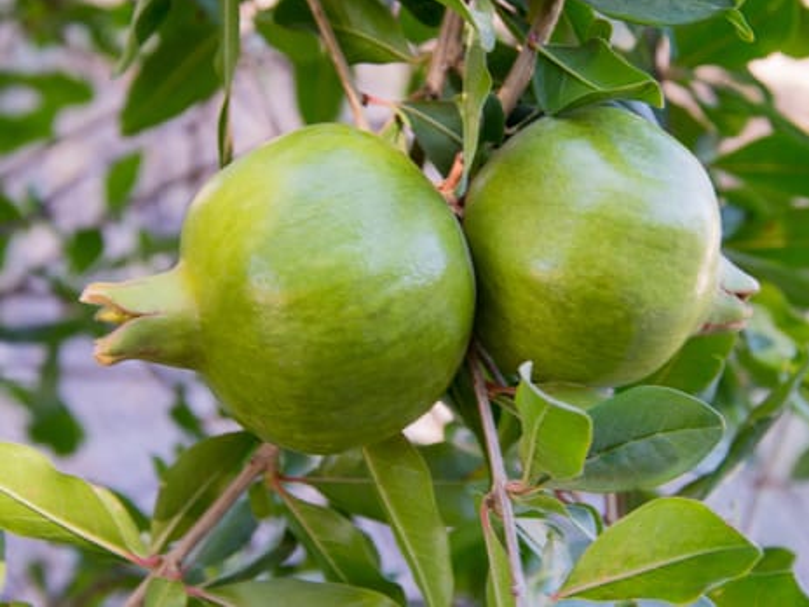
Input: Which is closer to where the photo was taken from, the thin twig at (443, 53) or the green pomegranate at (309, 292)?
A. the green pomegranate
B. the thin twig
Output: A
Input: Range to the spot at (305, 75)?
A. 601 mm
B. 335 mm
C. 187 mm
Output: A
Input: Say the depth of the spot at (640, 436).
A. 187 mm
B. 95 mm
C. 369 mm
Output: C
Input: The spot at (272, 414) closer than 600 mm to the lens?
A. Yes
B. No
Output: A
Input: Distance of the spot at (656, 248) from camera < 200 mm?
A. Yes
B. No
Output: B
